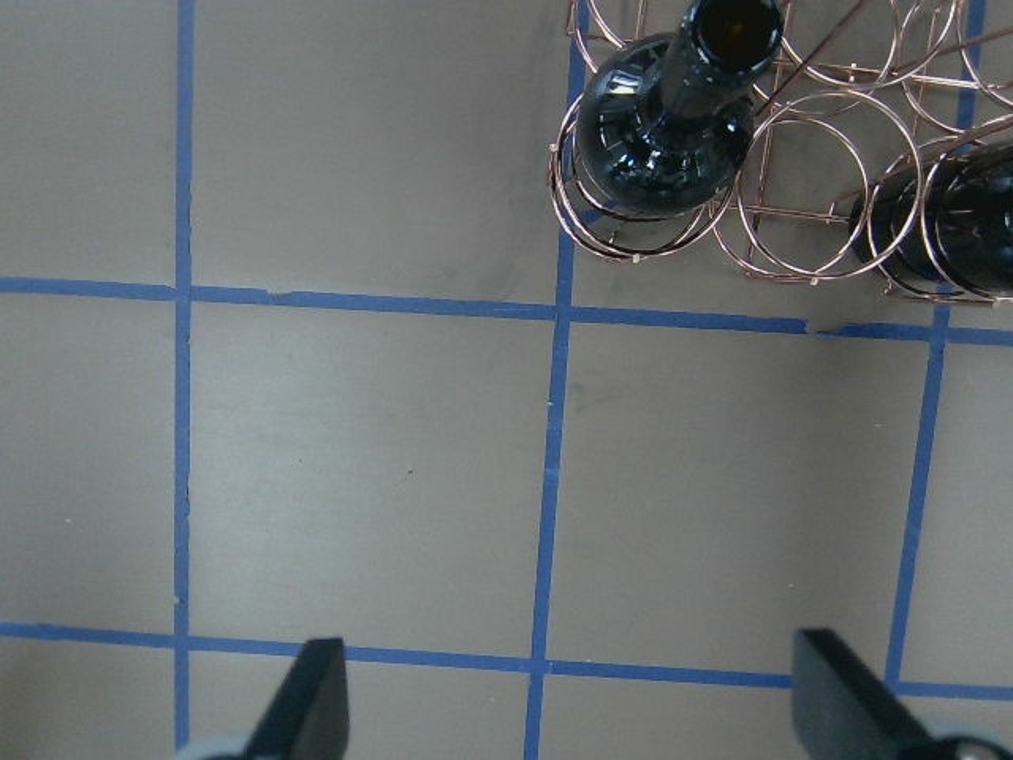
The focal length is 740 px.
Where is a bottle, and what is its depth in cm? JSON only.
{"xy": [667, 110], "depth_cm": 25.4}
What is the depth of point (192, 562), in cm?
49.8
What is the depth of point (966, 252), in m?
0.329
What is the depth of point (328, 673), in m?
0.131
